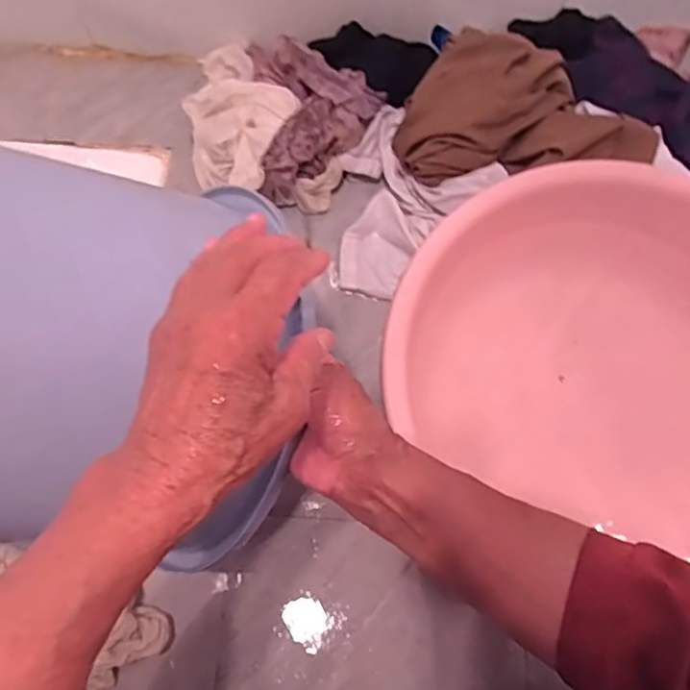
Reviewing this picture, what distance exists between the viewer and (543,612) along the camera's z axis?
33.9cm

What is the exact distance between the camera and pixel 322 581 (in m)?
0.63

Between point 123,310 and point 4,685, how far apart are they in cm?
22.1

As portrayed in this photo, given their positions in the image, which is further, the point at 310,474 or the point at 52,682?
the point at 310,474

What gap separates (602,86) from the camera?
0.78 metres

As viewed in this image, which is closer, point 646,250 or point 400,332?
point 400,332

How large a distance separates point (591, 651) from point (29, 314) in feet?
1.19

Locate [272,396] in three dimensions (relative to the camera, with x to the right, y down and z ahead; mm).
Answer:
(-31, 22, 265)

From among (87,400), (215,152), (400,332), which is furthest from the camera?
(215,152)

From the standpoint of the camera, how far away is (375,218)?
760 mm

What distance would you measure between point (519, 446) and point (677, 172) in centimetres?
32.6

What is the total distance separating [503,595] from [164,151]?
702 mm

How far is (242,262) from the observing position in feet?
0.94

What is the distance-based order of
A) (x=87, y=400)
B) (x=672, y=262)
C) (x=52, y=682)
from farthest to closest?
(x=672, y=262) > (x=87, y=400) > (x=52, y=682)

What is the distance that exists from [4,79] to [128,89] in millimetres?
172

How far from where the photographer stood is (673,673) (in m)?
0.30

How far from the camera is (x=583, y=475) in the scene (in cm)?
65.8

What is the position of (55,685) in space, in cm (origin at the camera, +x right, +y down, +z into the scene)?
(-10.4, 12.2, 21.9)

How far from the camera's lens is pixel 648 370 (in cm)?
66.6

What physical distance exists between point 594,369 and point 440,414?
0.18 meters

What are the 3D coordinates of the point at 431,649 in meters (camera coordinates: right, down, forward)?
(0.085, 0.302, 0.608)

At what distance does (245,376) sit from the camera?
0.26m
